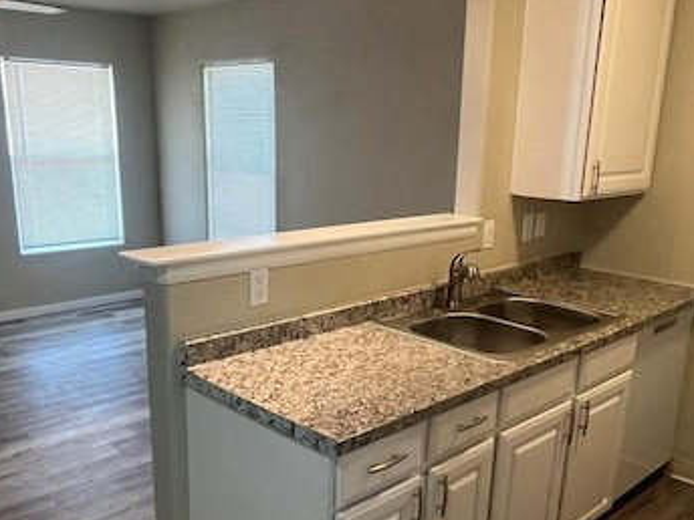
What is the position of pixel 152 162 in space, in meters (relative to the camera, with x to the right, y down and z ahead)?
(-1.79, -0.88, 6.20)

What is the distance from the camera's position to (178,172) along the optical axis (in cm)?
605

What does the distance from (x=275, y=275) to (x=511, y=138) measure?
1302 mm

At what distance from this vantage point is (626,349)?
256 cm

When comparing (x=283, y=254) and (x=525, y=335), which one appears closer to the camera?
(x=283, y=254)

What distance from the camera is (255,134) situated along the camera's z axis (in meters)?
5.33

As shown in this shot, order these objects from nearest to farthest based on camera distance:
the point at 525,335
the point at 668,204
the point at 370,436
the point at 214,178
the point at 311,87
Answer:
the point at 370,436
the point at 525,335
the point at 668,204
the point at 311,87
the point at 214,178

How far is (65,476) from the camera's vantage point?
9.94 feet

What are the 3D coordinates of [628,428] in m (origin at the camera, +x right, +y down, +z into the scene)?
(1.14, 0.69, 2.76)

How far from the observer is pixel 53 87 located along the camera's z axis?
555 cm

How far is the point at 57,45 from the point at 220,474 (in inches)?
184

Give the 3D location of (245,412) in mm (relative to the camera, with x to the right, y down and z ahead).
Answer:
(-268, 401, 1736)

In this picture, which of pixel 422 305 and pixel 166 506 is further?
pixel 422 305

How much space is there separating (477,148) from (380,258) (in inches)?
26.6

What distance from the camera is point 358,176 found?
4.50m

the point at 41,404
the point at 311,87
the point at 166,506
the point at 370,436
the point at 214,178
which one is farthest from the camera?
the point at 214,178

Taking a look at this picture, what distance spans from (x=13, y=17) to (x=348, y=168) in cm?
286

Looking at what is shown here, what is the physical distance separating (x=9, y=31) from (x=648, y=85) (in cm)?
453

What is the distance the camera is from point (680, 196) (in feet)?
10.1

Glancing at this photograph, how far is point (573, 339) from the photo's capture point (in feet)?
7.52

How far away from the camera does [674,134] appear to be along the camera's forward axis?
10.1 ft

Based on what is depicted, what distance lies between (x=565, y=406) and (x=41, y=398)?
3.05 m

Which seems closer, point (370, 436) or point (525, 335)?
point (370, 436)
